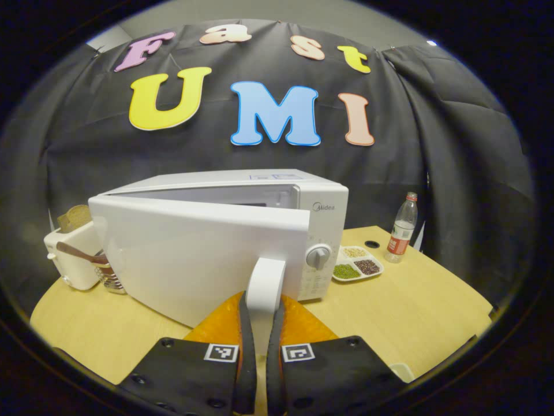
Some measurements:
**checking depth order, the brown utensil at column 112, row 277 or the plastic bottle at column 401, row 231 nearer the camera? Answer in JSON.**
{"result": "brown utensil"}

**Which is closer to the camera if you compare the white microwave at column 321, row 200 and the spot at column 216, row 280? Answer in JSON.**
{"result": "spot at column 216, row 280"}

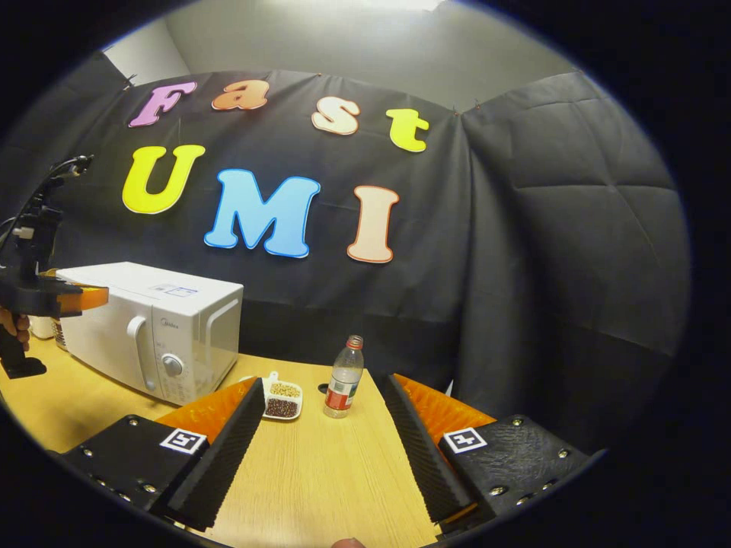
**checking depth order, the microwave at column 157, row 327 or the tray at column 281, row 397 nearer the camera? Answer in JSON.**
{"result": "microwave"}

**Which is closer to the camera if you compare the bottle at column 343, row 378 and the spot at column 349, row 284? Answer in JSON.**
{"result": "bottle at column 343, row 378"}

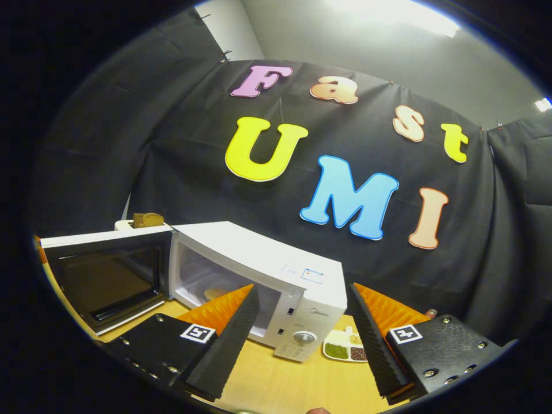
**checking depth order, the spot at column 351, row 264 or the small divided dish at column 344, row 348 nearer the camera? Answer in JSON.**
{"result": "small divided dish at column 344, row 348"}

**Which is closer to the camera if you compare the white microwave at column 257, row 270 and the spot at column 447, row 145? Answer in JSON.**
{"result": "white microwave at column 257, row 270"}

